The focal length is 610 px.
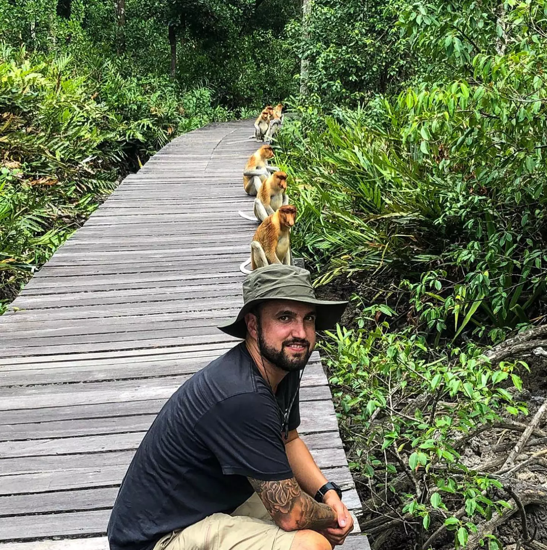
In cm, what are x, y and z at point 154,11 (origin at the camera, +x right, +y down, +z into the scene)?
(-366, -805, 1853)

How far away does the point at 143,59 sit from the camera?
59.3 feet

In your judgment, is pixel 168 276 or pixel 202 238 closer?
pixel 168 276

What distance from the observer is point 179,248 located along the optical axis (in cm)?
591

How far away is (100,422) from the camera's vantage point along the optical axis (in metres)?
2.99

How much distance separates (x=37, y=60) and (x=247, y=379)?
1166 centimetres

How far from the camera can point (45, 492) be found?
2506 mm

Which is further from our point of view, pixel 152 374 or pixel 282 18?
pixel 282 18

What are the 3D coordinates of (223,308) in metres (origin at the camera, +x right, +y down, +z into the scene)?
(-0.37, 0.24, 4.43)

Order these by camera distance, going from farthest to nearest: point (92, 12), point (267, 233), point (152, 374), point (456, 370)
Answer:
point (92, 12), point (267, 233), point (152, 374), point (456, 370)

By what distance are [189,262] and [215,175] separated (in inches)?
162

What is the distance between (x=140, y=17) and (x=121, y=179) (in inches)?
402

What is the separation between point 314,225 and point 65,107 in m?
5.34

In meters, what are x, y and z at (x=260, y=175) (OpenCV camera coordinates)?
(-0.16, -1.22, 7.47)

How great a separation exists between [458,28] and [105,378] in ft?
9.86

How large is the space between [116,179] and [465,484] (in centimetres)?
920

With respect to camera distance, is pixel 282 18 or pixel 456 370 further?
pixel 282 18

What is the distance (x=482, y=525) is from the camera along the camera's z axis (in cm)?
299

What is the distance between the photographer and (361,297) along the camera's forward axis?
5.65 meters

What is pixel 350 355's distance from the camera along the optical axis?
3484mm

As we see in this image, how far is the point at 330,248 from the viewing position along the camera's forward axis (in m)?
6.05

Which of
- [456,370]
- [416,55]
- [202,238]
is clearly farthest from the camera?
[416,55]

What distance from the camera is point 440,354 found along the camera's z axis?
433 cm
